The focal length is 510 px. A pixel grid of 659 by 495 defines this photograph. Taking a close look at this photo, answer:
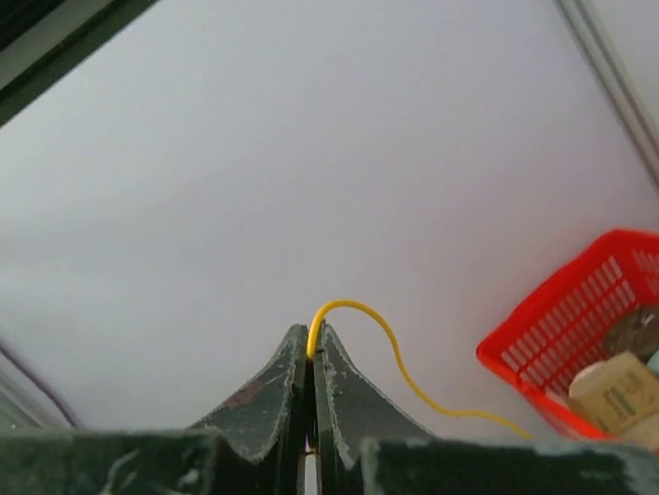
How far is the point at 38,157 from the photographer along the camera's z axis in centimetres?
67.0

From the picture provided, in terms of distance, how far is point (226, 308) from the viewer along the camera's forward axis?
757 mm

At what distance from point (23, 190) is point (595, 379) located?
2.741ft

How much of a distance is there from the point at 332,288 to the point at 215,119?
0.988 ft

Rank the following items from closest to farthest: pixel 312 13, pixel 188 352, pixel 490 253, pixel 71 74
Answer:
pixel 71 74 → pixel 312 13 → pixel 188 352 → pixel 490 253

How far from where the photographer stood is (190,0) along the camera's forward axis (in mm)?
671

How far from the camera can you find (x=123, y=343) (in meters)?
0.738

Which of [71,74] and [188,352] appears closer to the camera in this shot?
[71,74]

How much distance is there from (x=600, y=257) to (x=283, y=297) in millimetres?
519

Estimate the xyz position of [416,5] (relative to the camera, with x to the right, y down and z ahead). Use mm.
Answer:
(124, -343, 728)

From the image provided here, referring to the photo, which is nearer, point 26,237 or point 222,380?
point 26,237

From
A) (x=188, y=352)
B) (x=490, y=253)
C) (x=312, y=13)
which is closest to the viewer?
(x=312, y=13)

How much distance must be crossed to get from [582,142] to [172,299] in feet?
2.245

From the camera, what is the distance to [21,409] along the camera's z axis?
2.296ft

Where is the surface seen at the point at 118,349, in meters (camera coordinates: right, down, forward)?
(-0.312, 0.151, 0.738)

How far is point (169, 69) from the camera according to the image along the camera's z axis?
2.234 ft

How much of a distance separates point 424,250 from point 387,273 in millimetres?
70

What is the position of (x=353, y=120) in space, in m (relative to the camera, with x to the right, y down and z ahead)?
(0.035, -0.183, 0.741)

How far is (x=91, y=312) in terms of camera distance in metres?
0.721

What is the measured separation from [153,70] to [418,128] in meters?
0.381

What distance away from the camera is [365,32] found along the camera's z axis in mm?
723

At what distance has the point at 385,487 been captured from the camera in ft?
0.104

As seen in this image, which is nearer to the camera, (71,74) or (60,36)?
(71,74)
